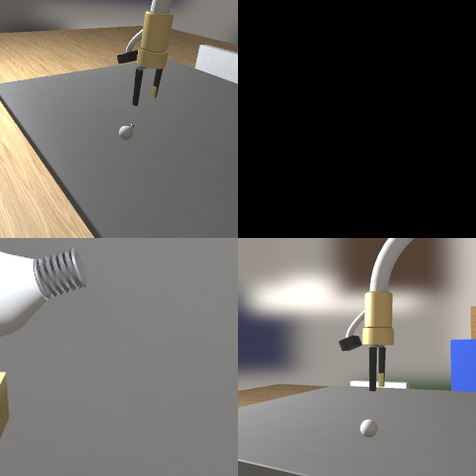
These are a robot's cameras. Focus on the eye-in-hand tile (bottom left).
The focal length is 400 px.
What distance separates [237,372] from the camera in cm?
20.0

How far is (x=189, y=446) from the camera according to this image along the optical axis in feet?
0.71

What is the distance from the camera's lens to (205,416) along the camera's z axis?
0.21m

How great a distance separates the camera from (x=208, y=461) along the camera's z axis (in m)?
0.22

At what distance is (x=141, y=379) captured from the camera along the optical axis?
7.93 inches

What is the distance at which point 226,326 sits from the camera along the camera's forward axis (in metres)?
0.19

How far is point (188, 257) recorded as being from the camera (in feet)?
0.58

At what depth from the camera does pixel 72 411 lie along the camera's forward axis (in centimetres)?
20.9

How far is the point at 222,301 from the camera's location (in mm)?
184
